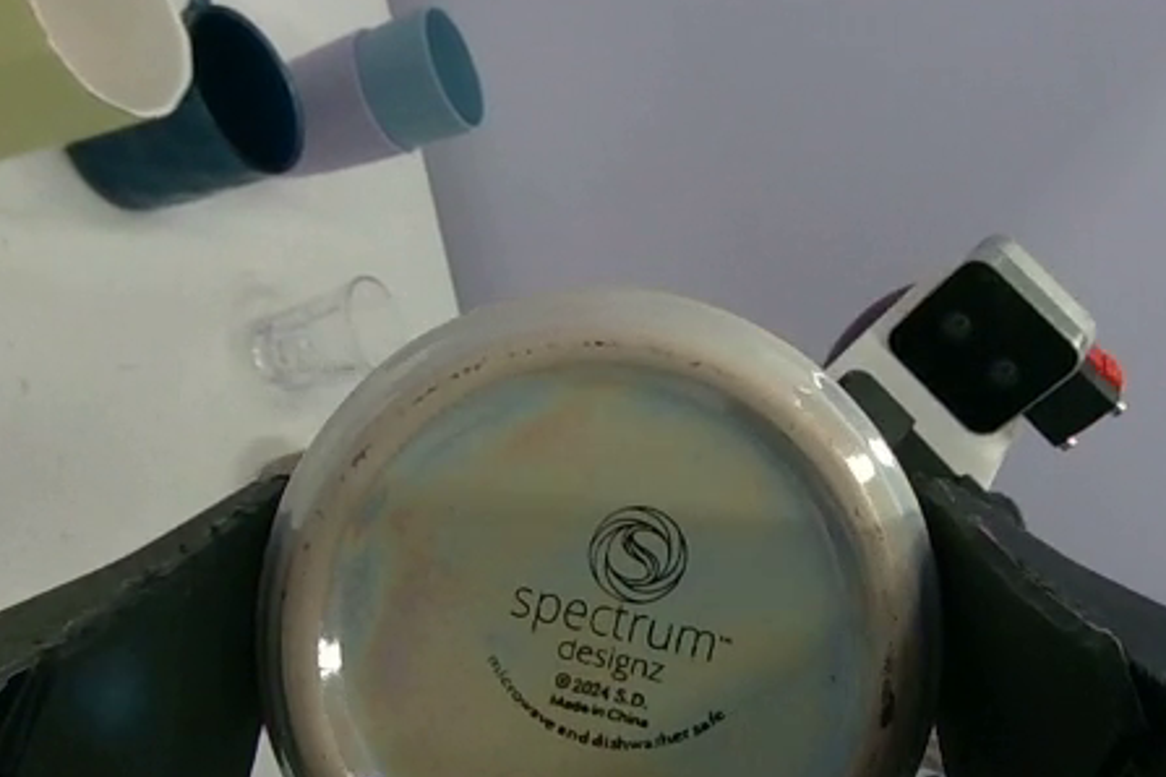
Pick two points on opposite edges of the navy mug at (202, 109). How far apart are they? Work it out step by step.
Actual span ~ 10.8 cm
Edge pixels: (159, 207), (244, 16)
Span in pixels = sqrt((244 - 159)**2 + (207 - 16)**2) = 209 px
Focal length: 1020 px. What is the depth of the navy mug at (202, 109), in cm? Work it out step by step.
Distance = focal length * actual span / span in pixels = 1020 * 10.8 / 209 = 52.7 cm
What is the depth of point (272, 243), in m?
0.645
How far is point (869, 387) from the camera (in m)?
0.284
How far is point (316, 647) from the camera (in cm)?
11.8
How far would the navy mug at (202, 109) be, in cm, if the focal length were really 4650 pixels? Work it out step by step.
Distance = focal length * actual span / span in pixels = 4650 * 10.8 / 209 = 240.3 cm
